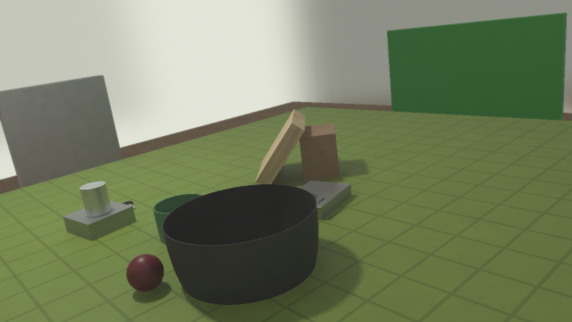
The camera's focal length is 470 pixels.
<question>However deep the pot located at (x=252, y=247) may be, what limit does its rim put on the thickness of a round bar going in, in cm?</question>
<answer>18</answer>
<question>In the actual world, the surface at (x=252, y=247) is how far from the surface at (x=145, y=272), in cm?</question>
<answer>14</answer>
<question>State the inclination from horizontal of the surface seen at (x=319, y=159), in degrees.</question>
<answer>90</answer>
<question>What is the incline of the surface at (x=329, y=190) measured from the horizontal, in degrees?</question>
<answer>0</answer>
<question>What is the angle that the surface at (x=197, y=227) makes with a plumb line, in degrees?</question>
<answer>6</answer>
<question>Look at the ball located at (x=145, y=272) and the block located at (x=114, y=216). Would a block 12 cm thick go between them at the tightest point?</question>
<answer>yes</answer>
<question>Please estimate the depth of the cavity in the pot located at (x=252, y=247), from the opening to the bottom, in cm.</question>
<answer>7</answer>
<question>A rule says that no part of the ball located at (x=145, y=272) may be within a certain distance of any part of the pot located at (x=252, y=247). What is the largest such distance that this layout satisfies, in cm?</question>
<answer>1</answer>
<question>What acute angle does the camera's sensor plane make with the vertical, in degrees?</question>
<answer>16</answer>
